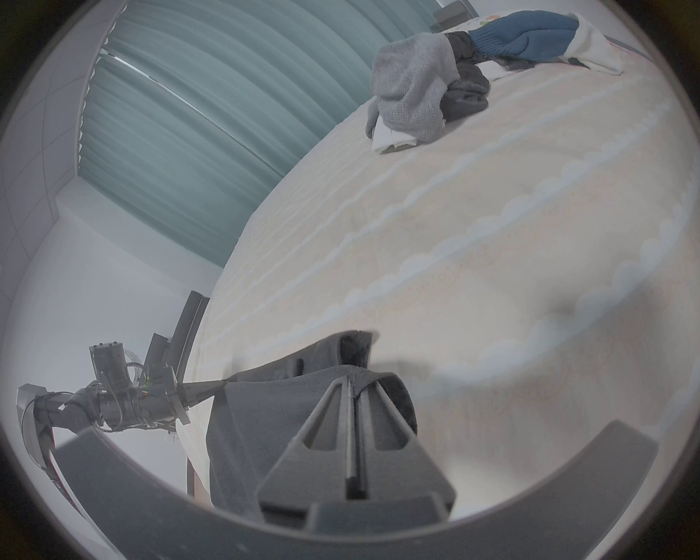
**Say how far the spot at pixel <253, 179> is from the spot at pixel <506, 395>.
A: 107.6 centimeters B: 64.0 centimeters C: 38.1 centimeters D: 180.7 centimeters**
D

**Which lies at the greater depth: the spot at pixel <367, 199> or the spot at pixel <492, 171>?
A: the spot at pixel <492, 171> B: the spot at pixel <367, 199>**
B

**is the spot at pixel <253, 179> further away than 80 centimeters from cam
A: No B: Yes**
B

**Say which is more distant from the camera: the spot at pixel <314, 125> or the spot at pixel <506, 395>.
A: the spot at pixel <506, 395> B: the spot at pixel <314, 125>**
B

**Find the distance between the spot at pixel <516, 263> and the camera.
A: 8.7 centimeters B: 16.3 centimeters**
A

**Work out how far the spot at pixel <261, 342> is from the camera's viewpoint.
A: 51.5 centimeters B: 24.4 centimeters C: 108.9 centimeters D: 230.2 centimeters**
B

